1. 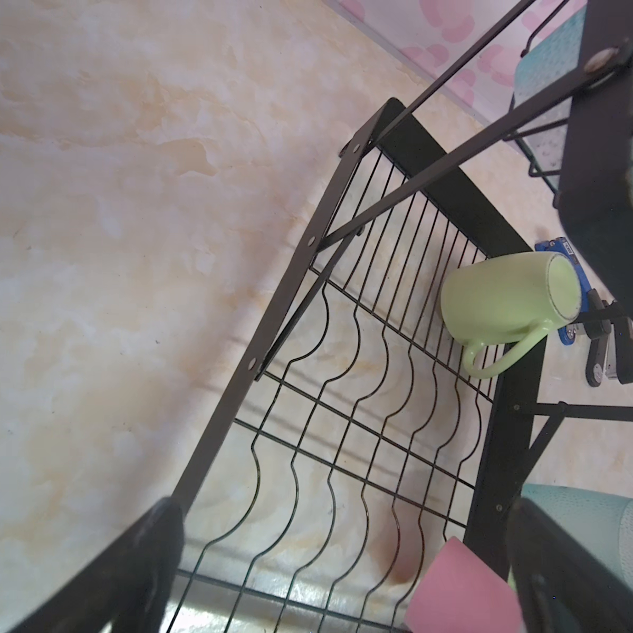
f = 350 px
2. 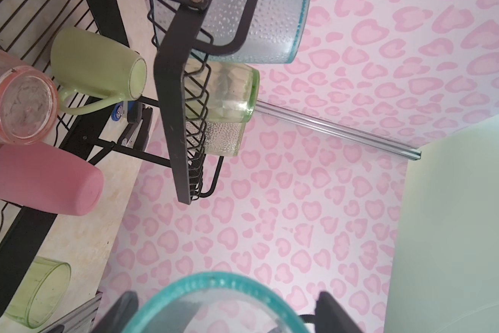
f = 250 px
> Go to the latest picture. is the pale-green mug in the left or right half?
left
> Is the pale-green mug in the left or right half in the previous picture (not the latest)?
right
